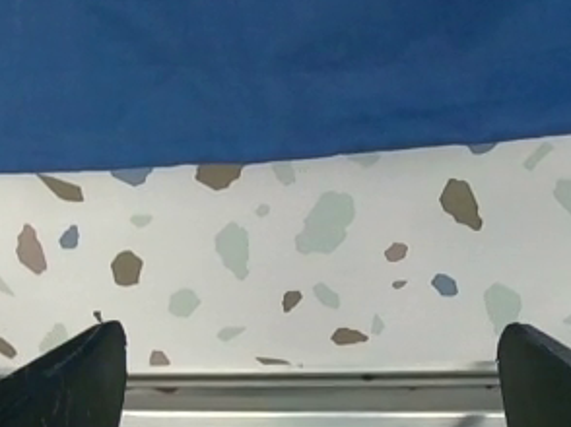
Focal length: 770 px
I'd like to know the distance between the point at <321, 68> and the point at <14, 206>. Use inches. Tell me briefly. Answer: Around 5.3 inches, point to point.
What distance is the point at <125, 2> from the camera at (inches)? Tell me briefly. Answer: Depth: 9.4 inches.
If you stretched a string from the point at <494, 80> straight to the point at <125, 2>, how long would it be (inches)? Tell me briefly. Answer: roughly 4.5 inches
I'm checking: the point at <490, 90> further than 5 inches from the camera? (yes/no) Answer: Yes.
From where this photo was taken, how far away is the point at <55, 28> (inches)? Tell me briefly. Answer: The camera is 9.8 inches from the point at <55, 28>.
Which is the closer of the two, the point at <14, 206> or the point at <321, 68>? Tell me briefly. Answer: I'd say the point at <321, 68>.
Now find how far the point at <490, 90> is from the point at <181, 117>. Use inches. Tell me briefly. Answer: 3.8 inches or so.
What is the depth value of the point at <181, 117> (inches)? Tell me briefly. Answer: Depth: 9.9 inches.
